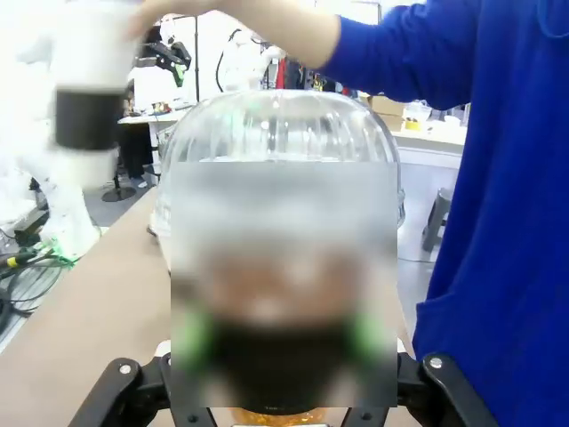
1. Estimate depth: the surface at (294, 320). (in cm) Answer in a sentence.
The camera is separated from the surface at (294, 320) by 9.3 cm.
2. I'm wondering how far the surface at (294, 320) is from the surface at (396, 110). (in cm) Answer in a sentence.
The 3D distance between the surface at (396, 110) and the surface at (294, 320) comes to 171.9 cm.
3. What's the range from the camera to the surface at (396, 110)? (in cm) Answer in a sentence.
The surface at (396, 110) sits 158.1 cm from the camera.
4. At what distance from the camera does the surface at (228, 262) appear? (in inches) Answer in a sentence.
The camera sees the surface at (228, 262) at a depth of 3.6 in.
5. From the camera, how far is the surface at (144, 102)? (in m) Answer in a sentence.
The surface at (144, 102) has a depth from the camera of 2.204 m.
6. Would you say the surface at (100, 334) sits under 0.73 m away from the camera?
Yes.
